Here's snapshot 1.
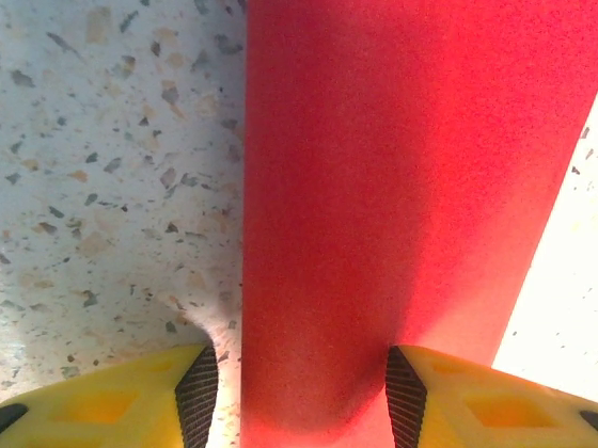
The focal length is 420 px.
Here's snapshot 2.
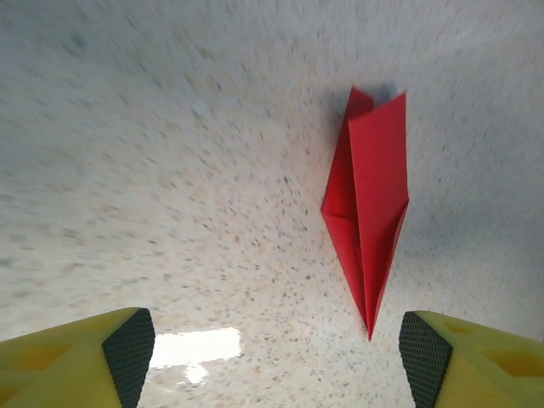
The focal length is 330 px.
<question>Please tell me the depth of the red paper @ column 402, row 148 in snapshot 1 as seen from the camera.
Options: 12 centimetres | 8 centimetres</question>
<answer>8 centimetres</answer>
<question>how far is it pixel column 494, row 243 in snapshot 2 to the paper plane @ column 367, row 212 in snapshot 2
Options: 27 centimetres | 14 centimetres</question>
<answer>27 centimetres</answer>
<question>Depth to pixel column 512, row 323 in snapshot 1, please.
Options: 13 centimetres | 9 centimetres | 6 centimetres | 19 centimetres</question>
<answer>13 centimetres</answer>
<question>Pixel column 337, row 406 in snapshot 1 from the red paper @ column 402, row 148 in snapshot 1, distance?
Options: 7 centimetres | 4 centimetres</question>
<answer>7 centimetres</answer>
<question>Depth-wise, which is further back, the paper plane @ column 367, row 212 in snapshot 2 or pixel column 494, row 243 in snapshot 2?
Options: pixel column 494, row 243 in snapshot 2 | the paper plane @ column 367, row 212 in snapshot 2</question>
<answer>pixel column 494, row 243 in snapshot 2</answer>
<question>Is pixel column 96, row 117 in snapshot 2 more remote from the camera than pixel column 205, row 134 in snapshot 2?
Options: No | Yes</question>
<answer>No</answer>
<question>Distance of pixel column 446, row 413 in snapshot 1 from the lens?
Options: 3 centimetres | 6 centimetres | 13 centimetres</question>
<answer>6 centimetres</answer>
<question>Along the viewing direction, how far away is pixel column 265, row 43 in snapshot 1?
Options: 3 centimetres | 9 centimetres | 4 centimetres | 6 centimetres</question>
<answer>6 centimetres</answer>
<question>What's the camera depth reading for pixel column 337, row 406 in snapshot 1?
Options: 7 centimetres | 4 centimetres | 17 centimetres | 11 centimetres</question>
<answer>11 centimetres</answer>
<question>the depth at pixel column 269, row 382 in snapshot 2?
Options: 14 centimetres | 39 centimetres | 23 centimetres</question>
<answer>23 centimetres</answer>
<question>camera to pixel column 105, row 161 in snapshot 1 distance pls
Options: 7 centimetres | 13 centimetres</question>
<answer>7 centimetres</answer>
